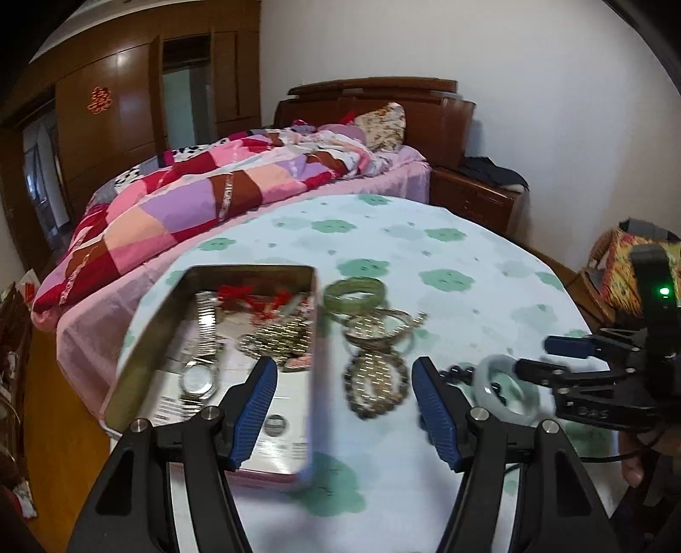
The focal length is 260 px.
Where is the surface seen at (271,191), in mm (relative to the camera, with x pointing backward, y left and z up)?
(-880, 261, 371)

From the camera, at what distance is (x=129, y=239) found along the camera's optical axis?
0.570 meters

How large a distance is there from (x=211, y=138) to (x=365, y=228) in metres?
3.224

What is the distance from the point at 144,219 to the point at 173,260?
0.174m

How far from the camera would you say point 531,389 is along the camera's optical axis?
184 millimetres

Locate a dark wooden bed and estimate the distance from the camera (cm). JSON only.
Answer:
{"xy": [429, 115], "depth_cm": 130.0}

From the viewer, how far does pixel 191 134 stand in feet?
9.145

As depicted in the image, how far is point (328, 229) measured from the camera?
1.330ft

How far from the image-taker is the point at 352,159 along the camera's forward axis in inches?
44.31

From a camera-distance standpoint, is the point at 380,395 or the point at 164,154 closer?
the point at 380,395

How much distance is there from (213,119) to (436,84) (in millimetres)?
2508

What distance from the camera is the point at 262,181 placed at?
2.888 ft

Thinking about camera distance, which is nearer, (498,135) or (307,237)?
(307,237)

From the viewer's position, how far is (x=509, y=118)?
110.2 centimetres

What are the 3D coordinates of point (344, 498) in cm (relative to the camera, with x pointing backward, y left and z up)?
(-13.0, -0.1, -13.2)

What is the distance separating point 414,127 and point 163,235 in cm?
153.8

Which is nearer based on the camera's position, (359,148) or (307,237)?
(307,237)

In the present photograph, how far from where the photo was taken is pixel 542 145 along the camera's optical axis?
104.6cm
